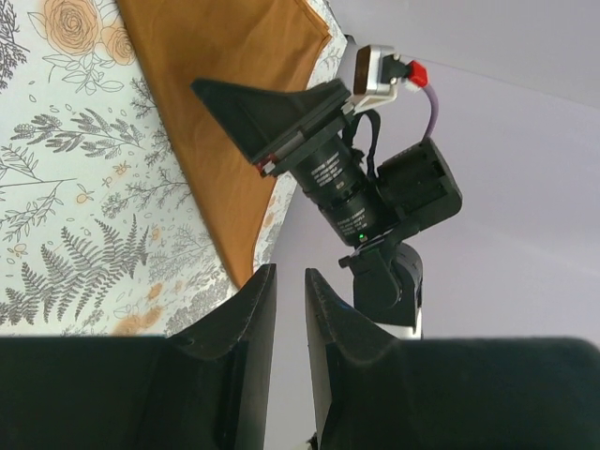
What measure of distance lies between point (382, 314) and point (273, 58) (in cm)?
33.6

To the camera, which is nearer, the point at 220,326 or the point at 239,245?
the point at 220,326

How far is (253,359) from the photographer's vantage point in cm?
7.1

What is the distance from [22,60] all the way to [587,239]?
2.494ft

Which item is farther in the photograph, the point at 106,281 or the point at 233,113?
the point at 106,281

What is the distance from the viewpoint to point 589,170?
0.59m

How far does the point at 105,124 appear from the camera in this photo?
287 mm

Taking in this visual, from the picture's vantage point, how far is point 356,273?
1.095 feet

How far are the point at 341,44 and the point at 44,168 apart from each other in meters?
0.55

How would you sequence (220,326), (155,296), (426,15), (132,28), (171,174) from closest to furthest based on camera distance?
(220,326) < (132,28) < (171,174) < (155,296) < (426,15)

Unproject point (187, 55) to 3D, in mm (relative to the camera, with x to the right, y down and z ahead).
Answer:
(-96, -157, 333)

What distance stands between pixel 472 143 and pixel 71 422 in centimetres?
72.6

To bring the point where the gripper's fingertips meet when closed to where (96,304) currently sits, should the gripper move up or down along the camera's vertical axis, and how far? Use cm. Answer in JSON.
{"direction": "down", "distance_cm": 5.6}

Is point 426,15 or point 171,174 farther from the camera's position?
point 426,15

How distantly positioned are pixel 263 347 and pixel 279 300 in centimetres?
71.4

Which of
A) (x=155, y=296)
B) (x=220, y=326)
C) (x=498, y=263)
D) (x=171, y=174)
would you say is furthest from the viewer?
(x=498, y=263)

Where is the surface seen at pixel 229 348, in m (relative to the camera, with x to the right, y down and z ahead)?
(-0.011, 0.021, 0.065)

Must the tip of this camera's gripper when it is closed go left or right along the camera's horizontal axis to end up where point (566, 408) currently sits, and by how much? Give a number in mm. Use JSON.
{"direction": "right", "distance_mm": 24}

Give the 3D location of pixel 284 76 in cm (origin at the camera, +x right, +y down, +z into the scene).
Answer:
(-1.1, -20.9, 50.3)

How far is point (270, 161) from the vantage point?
12.16 inches

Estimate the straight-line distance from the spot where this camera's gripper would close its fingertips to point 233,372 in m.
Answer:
0.10

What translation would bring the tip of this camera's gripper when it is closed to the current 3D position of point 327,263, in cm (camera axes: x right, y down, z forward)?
(7.3, 5.4, 60.3)

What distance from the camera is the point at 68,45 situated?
23.9 cm

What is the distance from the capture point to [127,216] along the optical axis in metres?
0.35

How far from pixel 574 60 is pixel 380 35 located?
0.29 meters

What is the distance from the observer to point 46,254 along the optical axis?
0.935ft

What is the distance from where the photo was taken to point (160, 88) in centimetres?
31.6
